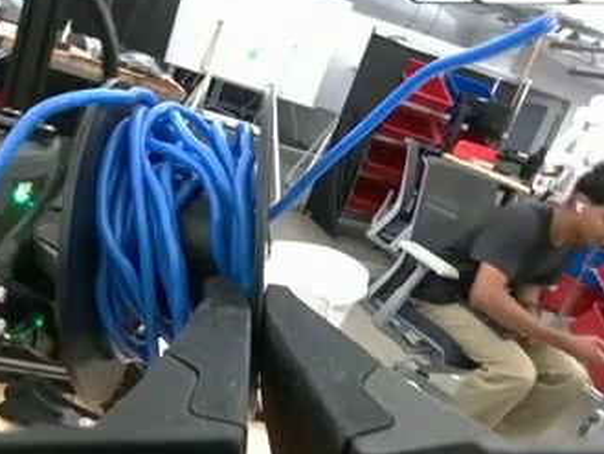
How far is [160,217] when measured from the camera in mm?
109

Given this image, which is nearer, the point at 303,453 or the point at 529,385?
the point at 303,453

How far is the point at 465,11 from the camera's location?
576.3cm

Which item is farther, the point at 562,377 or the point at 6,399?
the point at 562,377

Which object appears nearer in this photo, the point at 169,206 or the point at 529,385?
the point at 169,206

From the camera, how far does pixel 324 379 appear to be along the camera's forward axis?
0.231ft

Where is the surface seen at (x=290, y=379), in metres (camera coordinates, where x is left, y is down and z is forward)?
(0.002, 0.019, 0.076)

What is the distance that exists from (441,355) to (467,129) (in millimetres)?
3068

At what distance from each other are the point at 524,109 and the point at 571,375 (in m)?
3.72

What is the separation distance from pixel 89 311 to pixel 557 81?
6.17 meters

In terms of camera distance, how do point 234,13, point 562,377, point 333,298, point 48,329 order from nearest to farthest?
point 48,329 → point 333,298 → point 562,377 → point 234,13

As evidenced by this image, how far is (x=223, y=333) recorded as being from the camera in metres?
0.08

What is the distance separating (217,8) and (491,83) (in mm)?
2528

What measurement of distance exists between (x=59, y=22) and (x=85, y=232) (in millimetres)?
556

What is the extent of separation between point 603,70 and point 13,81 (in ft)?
19.35

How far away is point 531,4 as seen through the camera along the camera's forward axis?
569.5cm

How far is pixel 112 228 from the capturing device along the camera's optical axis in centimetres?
11.2

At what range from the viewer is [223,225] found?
11.0 centimetres

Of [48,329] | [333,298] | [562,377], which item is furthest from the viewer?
[562,377]

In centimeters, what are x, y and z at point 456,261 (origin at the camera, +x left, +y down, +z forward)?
(-56.2, 12.8, 237.5)

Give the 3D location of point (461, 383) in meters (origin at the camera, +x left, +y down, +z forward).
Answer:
(-0.540, 0.543, 2.220)

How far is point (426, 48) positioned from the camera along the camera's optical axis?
532.8 centimetres

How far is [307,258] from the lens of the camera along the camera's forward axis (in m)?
2.16
